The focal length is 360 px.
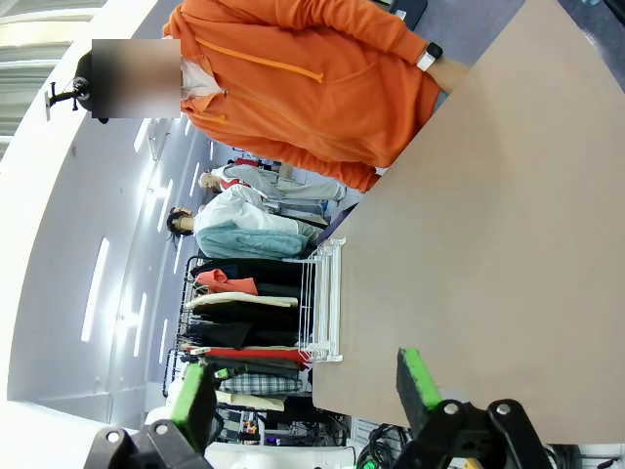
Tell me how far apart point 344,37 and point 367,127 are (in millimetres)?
185

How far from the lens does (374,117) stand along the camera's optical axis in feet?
2.160

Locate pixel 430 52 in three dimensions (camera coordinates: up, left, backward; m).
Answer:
(0.366, -0.232, -0.579)

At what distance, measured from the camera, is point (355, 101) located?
0.635 m

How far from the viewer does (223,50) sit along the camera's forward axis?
0.575 meters

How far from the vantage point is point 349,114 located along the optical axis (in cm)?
65.0

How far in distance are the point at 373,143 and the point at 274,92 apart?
0.733 ft

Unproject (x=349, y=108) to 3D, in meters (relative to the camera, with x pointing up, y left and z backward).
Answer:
(0.260, -0.080, -0.642)

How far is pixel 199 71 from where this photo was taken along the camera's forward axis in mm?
610

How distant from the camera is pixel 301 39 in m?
0.591

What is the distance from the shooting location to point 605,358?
241 mm

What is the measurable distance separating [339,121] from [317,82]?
0.284 ft

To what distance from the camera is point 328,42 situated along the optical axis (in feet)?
1.953
